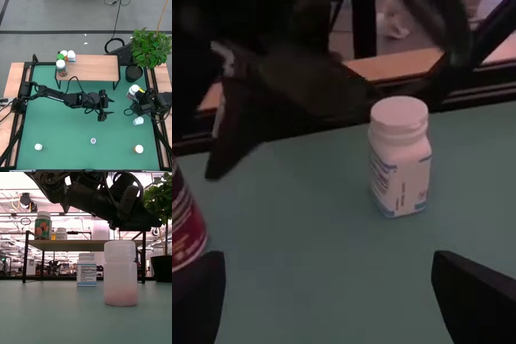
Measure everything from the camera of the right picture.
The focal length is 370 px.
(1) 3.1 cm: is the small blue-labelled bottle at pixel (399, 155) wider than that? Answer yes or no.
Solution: Yes.
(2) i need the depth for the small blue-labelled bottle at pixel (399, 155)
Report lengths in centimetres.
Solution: Approximately 25.2 cm.
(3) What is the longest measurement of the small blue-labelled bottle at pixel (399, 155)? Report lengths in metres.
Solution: Approximately 0.089 m.
